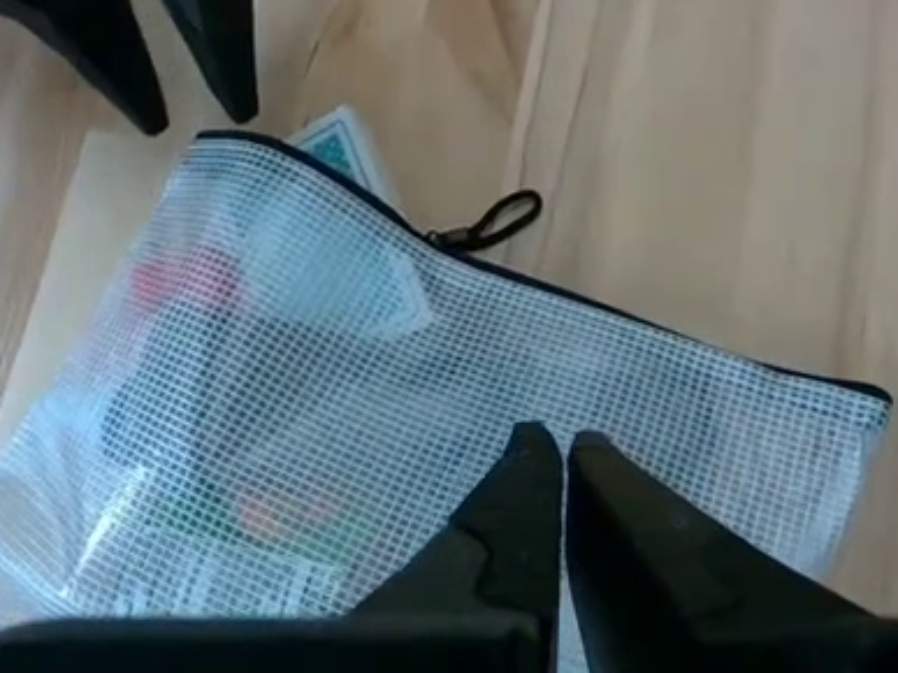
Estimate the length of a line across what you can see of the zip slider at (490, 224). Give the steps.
True span ≈ 4.2 cm
Edge pixels: (441, 248), (541, 201)
Span in the image = √((541 − 441)² + (248 − 201)²) = 110 px
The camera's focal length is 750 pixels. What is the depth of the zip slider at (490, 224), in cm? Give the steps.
Depth = focal length × true span / span in the image = 750 × 4.2 / 110 = 28.6 cm
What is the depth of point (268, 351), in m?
0.251
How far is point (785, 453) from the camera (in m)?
0.243
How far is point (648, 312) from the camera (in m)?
0.269
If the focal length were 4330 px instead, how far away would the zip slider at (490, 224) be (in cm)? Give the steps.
Depth = focal length × true span / span in the image = 4330 × 4.2 / 110 = 165.3 cm
